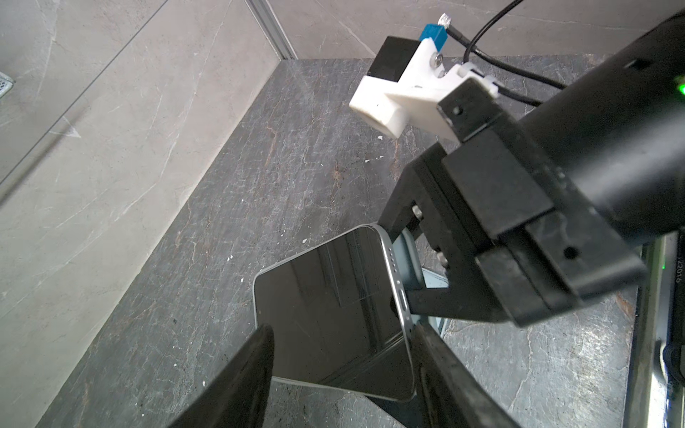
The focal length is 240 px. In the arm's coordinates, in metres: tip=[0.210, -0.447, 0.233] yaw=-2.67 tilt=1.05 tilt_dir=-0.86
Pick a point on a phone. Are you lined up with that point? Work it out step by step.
Phone: at (329, 299)
Where the gripper would land if lowered straight down: (360, 344)
Gap right in the picture ~ -0.018 m
Gap up in the picture ~ 0.020 m
Picture right, in the arm's axes = (cos(yaw), sin(yaw)) = (cos(-2.67), sin(-2.67)) = (-0.891, -0.454)
Picture up, in the arm's axes = (-sin(yaw), cos(yaw)) = (0.454, -0.891)
Move = gap right * picture right + gap up * picture up = -0.018 * (-0.891, -0.454) + 0.020 * (0.454, -0.891) = (0.025, -0.010) m
Target = tip + move = (0.210, -0.447) + (0.025, -0.010) = (0.235, -0.457) m
Distance to move = sqrt(0.025**2 + (-0.010)**2) = 0.027 m
Lined up (within 0.02 m)? 0.027 >= 0.02, so no
